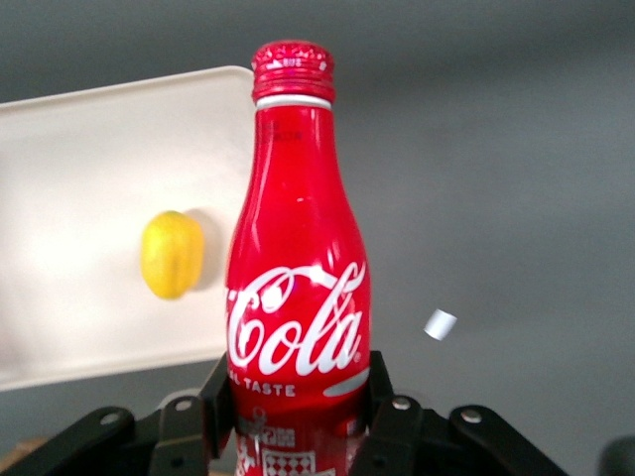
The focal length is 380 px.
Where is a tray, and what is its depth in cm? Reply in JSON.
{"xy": [79, 160], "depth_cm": 35.3}
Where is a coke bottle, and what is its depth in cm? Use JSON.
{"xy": [298, 287], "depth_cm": 11.1}
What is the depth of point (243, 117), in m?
0.348
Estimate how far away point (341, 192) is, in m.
0.125
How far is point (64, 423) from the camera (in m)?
0.407
